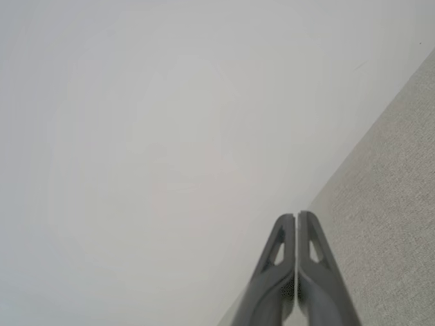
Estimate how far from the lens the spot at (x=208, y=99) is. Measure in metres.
0.52 meters.
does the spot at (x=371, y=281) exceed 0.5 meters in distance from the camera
No.
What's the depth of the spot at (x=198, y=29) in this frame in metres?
0.48 meters.
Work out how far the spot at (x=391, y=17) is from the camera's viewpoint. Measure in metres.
0.44 meters.
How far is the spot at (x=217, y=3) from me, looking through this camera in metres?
0.47 meters.
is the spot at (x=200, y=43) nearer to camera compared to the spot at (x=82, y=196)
Yes.
